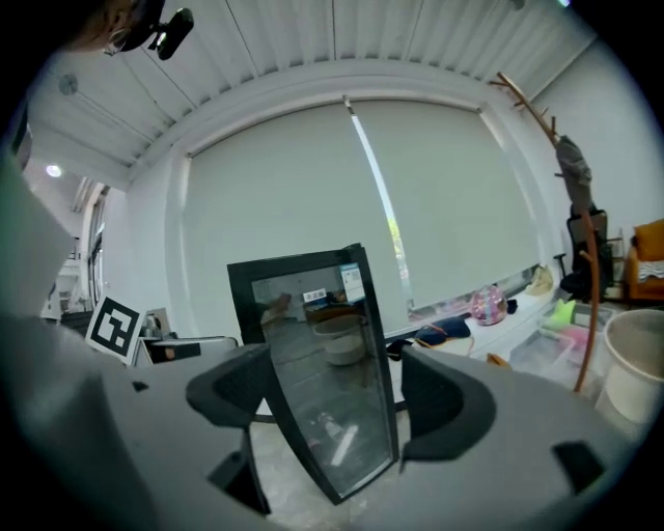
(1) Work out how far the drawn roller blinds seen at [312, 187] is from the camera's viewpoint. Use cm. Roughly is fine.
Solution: 106
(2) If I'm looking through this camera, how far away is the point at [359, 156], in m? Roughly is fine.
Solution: 1.05
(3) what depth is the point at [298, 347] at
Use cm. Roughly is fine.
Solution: 33
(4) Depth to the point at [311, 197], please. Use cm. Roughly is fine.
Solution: 106
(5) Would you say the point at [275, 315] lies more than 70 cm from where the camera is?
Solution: no
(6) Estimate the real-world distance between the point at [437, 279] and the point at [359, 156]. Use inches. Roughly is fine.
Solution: 43
